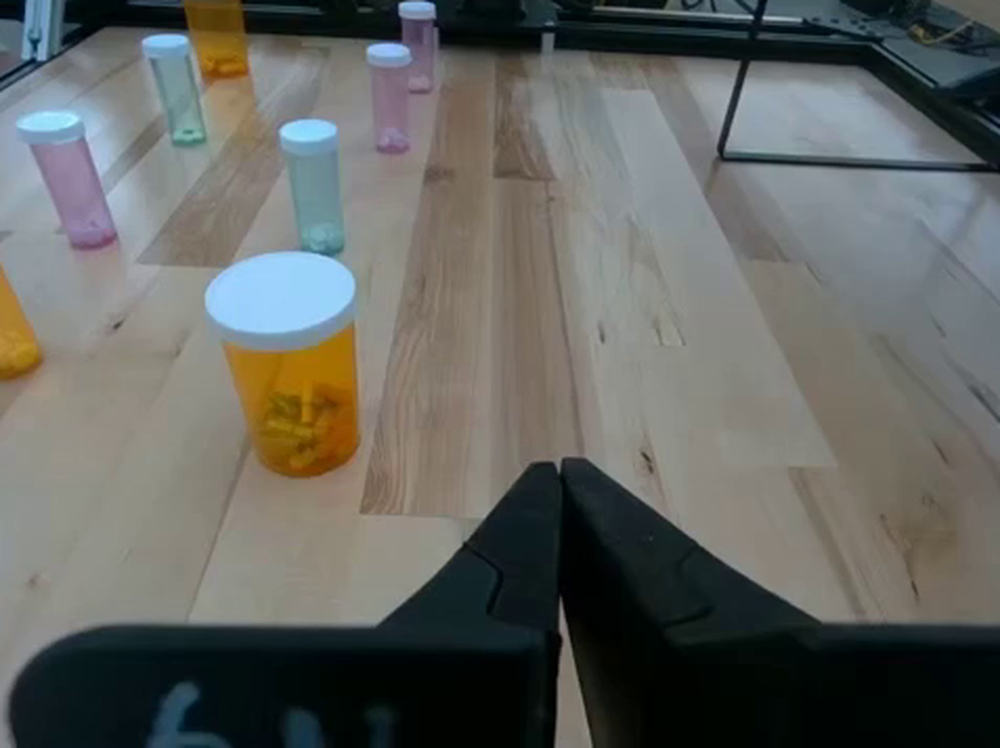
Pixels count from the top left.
Compared with the small orange bottle near <284, 296>, is the small pink bottle near <51, 128> closer to the camera or farther from it?
farther
Measured from the small orange bottle near <284, 296>, is the small pink bottle near <51, 128> up or down in the camera frame?
up
Using the small orange bottle near <284, 296> as the anchor, say whether the small pink bottle near <51, 128> is right or left of it in the image.
left
